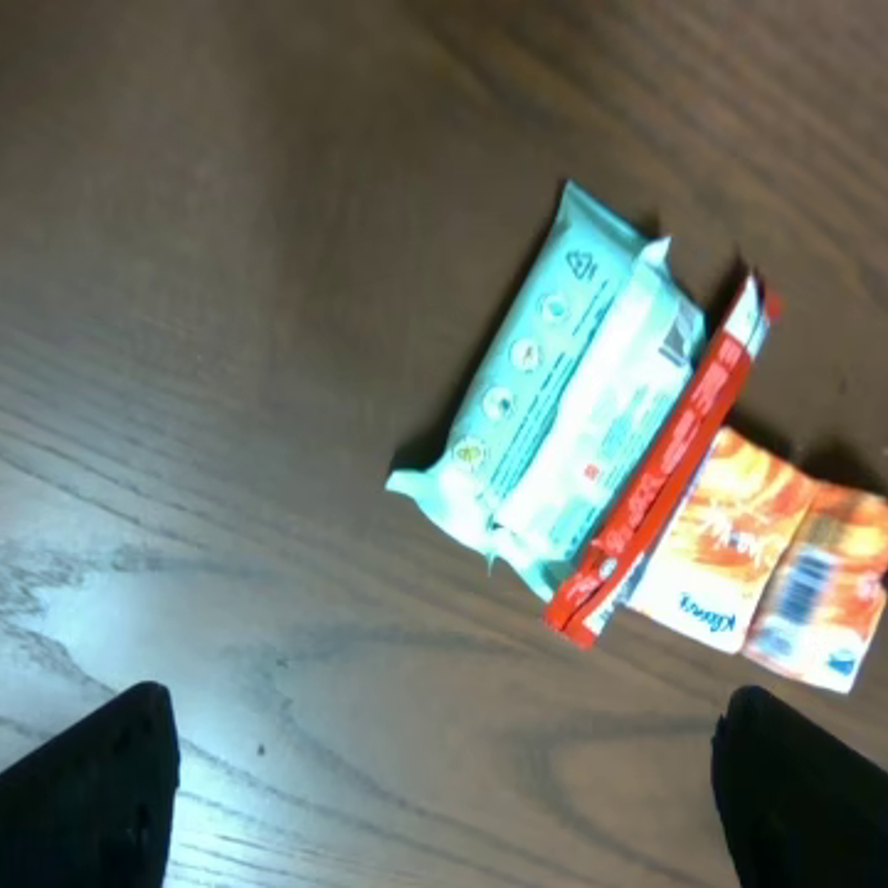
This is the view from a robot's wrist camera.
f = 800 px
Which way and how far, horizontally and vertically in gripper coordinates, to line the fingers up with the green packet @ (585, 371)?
right 5.0 cm, then down 2.6 cm
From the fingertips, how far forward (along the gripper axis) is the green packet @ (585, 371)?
18.7 cm
